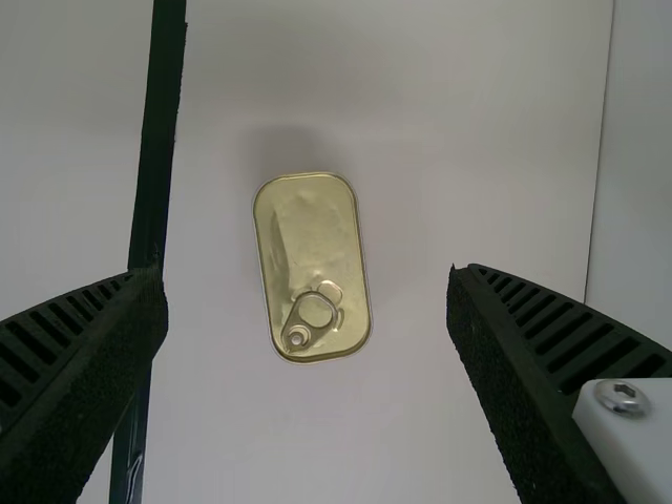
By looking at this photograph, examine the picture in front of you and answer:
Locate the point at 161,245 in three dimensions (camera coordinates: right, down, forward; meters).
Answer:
(-0.105, -0.004, 0.247)

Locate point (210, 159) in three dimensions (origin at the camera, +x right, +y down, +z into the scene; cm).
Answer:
(-7.7, -5.6, 25.2)

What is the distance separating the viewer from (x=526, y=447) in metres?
0.070

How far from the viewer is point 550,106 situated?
0.983 ft

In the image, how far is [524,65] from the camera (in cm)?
29.4

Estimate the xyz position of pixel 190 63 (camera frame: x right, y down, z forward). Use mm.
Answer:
(-89, -114, 248)

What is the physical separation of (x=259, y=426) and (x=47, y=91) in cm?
23.5

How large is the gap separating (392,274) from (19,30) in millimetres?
260

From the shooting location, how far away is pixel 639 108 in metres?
0.282

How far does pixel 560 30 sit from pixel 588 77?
0.132 feet

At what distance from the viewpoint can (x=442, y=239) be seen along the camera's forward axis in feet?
0.933

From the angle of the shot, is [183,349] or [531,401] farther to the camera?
[183,349]

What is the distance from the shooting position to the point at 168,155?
0.247 meters

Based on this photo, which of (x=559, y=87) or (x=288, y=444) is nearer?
(x=288, y=444)

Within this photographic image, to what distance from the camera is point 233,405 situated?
0.257 m

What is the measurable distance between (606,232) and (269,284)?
25.0 centimetres

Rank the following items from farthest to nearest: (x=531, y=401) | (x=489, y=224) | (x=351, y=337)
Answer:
(x=489, y=224) > (x=351, y=337) > (x=531, y=401)

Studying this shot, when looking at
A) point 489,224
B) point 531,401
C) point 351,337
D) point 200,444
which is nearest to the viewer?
point 531,401

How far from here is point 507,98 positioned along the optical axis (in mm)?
292

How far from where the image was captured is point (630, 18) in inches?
11.67

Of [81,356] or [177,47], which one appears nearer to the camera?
[81,356]

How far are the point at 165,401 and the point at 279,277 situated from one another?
0.112 m

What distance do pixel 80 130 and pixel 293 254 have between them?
0.146 metres
